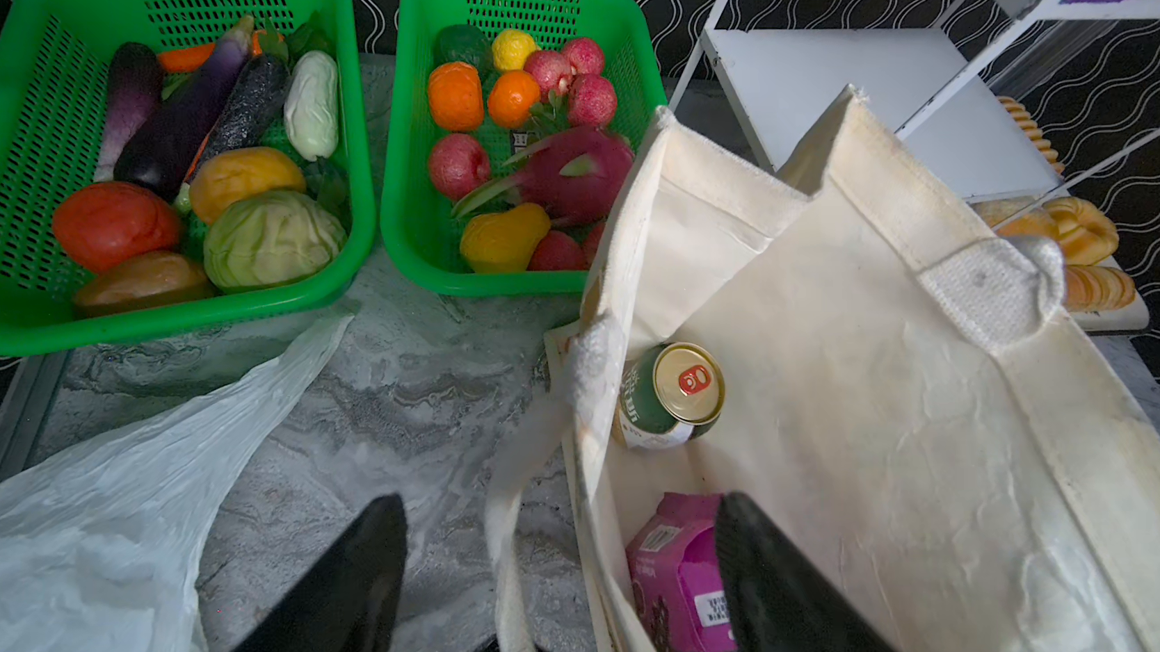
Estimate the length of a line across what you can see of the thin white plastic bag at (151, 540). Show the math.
Real size: about 14.3 cm
Edge pixels: (97, 436), (204, 642)
Size in the image = sqrt((204 - 97)^2 + (642 - 436)^2) = 232 px
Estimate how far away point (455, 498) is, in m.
0.37
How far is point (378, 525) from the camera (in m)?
0.08
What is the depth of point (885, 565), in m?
0.22
